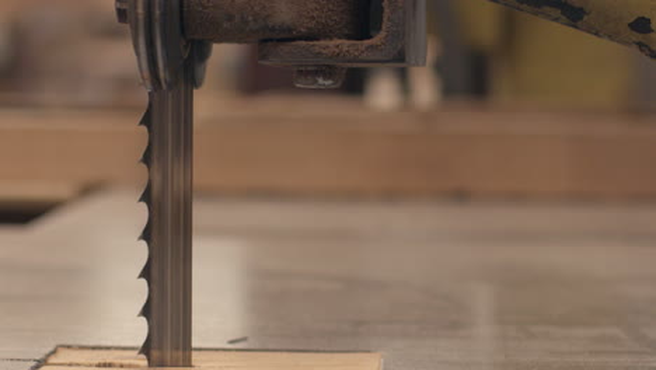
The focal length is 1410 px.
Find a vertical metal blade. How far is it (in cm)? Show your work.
Position in the image: (168, 224)
Edge pixels: (168, 365), (188, 65)
Size in the image = sqrt((188 - 168)^2 + (365 - 65)^2) = 301 px
Real size ≈ 7.7 cm
Distance = focal length * real size / size in the image = 1410 * 7.7 / 301 = 36.1 cm
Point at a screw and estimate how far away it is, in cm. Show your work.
Position in the image: (320, 76)
Edge pixels: (295, 77), (345, 76)
Size in the image = sqrt((345 - 295)^2 + (77 - 76)^2) = 50 px
Real size ≈ 1.2 cm
Distance = focal length * real size / size in the image = 1410 * 1.2 / 50 = 33.8 cm
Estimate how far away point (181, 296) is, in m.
0.361
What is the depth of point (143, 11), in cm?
32.7
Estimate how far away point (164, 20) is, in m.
0.329
